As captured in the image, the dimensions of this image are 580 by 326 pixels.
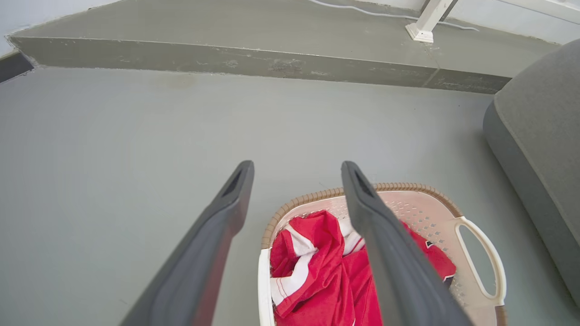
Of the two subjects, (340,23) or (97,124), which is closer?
(97,124)

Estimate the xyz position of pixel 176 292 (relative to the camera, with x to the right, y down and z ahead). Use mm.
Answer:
(-27, 33, 52)

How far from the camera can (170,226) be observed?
0.35 metres

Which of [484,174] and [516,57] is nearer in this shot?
[484,174]

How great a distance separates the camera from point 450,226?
30.3 centimetres

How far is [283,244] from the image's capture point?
0.987 ft

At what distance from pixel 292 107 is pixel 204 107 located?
19.8cm

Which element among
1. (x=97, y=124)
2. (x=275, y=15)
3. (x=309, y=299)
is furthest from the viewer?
(x=275, y=15)

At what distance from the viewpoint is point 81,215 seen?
1.122ft

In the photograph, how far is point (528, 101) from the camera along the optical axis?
0.42 m

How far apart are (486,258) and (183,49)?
0.75m

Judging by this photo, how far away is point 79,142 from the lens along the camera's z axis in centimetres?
40.0

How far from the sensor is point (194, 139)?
1.446ft

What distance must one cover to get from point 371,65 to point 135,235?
0.61 metres

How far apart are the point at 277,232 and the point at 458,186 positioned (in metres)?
0.45

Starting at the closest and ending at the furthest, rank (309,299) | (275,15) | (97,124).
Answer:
(309,299)
(97,124)
(275,15)

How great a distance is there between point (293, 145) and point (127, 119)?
340 mm

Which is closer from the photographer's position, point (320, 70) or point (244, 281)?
point (244, 281)

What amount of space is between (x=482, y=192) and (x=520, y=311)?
9.21 inches

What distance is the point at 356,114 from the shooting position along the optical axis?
1.778ft

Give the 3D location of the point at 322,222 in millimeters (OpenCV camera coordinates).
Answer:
(49, 97, 321)

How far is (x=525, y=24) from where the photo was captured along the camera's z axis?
80.8 centimetres

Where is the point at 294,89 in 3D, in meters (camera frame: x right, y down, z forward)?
(0.015, -0.165, 0.551)
